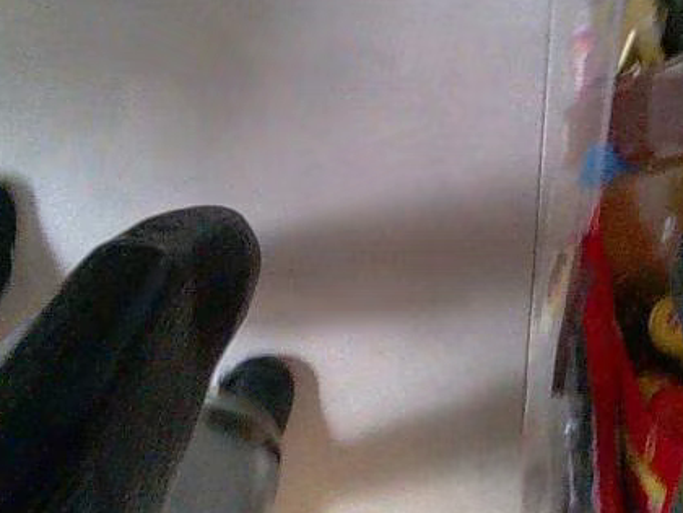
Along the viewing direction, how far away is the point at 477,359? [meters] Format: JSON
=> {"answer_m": 0.664}
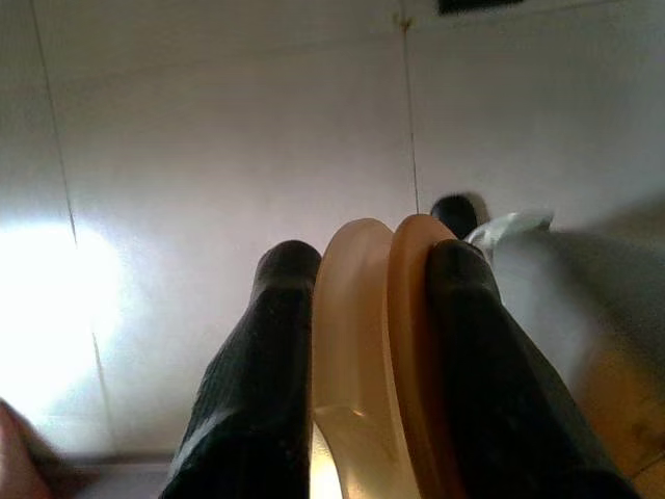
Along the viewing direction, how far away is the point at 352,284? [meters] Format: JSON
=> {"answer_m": 0.089}
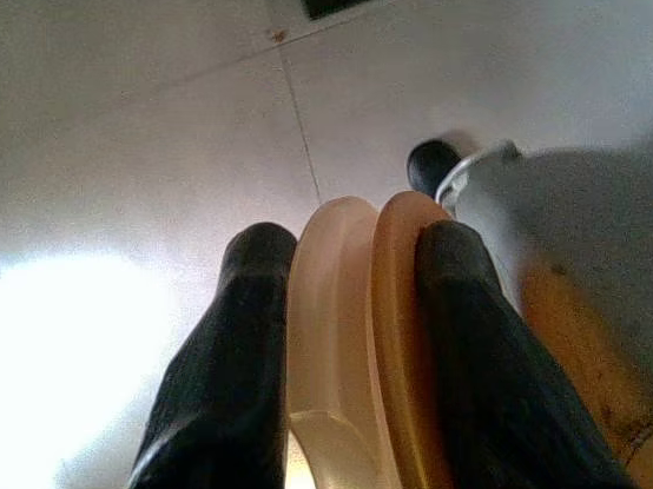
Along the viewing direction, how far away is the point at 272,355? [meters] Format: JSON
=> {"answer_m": 0.066}
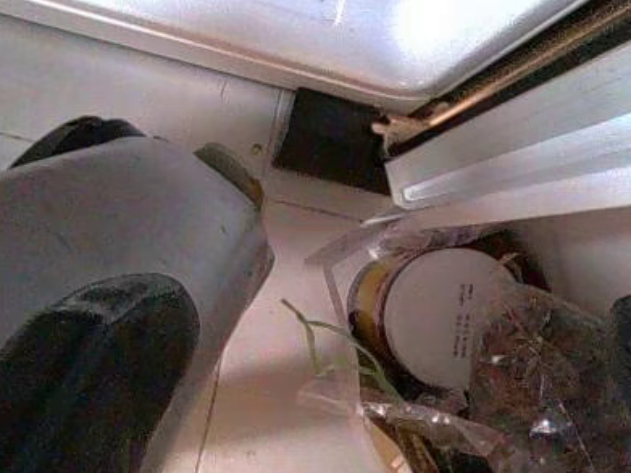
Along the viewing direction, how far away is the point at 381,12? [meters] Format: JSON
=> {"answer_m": 0.487}
